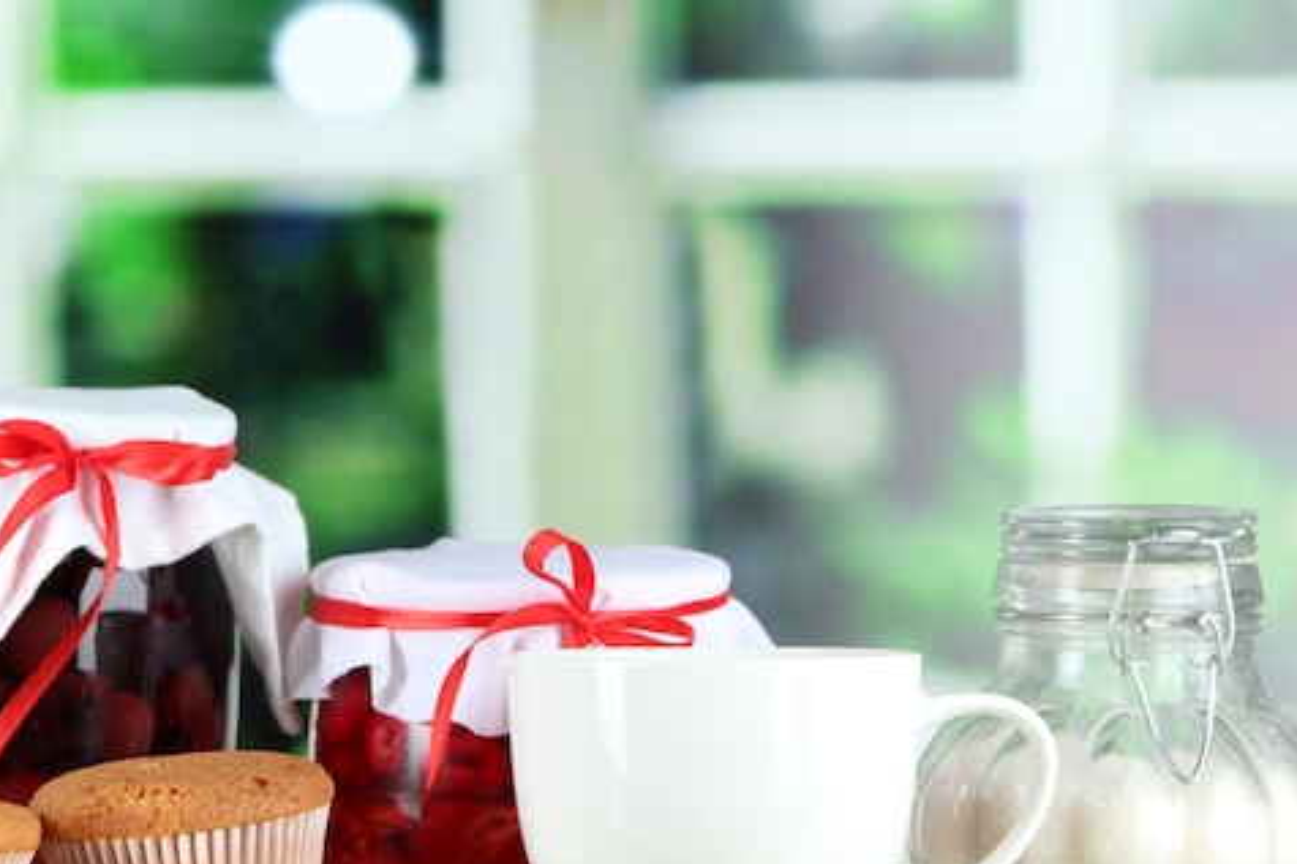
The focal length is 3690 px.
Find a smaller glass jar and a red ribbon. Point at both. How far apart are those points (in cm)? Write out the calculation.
Smaller glass jar: at (453, 682), depth ≈ 93.8 cm
Red ribbon: at (527, 617), depth ≈ 94.5 cm
Offset in the image plane ≈ 2.5 cm
Depth offset = 94.5 − 93.8 = 0.7 cm
Straight-line distance = √(offset in the image plane² + depth offset²) = √(2.5² + 0.7²) = 2.6 cm
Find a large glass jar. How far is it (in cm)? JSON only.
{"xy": [12, 579], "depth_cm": 91.0}
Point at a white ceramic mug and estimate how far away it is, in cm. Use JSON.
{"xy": [739, 769], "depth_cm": 83.6}
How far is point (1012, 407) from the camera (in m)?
1.188
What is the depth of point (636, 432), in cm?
118.3
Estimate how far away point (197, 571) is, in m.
0.963
